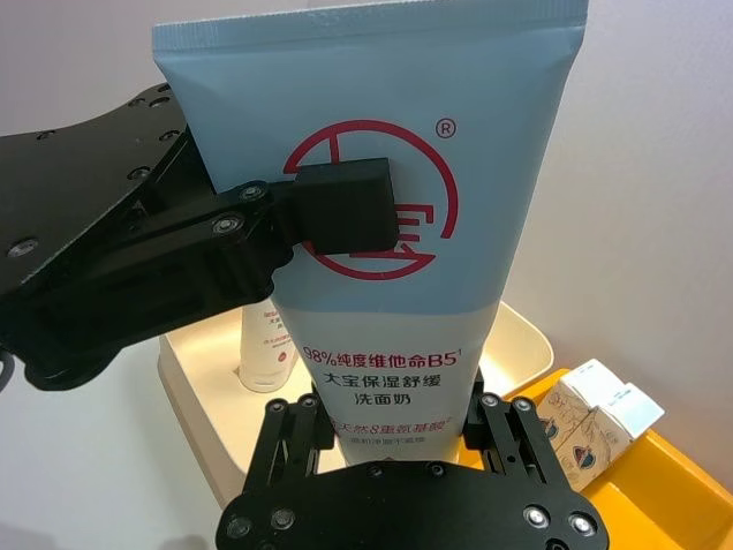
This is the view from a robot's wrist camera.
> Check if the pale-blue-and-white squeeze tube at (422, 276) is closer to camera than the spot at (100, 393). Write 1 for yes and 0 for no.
1
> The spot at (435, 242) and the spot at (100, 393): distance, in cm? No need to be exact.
Straight line: 40 cm.
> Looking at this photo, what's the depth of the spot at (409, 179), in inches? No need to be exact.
It's 3 in away.
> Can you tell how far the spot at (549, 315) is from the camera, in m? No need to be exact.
The camera is 0.48 m from the spot at (549, 315).
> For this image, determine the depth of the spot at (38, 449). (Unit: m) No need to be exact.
Its depth is about 0.35 m.
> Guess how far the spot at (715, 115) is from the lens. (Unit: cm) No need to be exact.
That's 34 cm.
